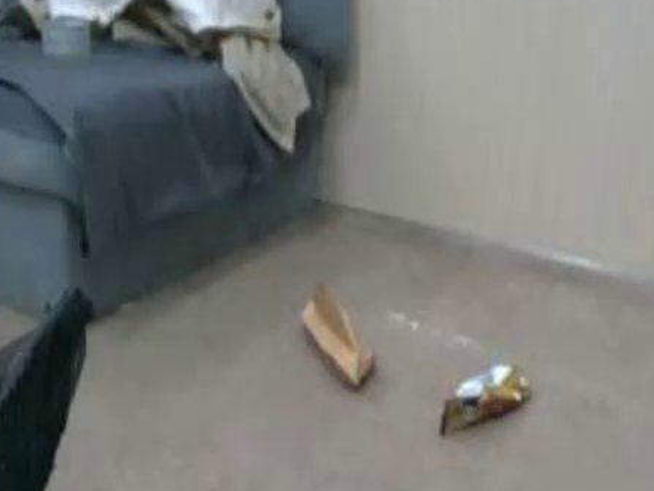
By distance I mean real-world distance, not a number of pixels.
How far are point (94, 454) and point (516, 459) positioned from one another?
0.519 meters

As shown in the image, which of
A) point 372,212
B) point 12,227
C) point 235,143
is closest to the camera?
point 12,227

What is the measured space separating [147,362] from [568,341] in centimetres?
65.7

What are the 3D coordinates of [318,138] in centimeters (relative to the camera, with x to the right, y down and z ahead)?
(-2.1, -17.5, 165.1)

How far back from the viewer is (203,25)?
133.9cm

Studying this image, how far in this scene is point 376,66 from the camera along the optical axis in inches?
62.53

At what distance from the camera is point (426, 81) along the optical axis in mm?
1537

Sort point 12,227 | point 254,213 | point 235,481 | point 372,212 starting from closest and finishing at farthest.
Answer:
point 235,481 < point 12,227 < point 254,213 < point 372,212

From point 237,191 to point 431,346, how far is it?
19.45 inches

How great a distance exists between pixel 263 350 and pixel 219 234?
34.2cm

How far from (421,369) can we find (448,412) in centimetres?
14.2

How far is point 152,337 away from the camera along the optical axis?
113.3 centimetres

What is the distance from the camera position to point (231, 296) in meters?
1.270

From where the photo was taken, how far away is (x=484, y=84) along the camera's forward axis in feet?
4.847

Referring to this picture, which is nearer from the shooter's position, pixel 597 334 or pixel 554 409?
pixel 554 409

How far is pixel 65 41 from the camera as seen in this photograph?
138.8cm

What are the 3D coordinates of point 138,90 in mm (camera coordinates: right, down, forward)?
(-297, -179, 1163)

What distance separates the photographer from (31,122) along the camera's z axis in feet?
3.527

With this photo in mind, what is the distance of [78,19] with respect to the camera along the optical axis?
4.687 feet

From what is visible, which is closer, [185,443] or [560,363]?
[185,443]

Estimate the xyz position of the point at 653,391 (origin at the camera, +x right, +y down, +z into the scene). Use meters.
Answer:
(0.472, 0.160, 1.023)

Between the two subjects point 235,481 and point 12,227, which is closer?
point 235,481

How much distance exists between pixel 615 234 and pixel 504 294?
27.1 centimetres
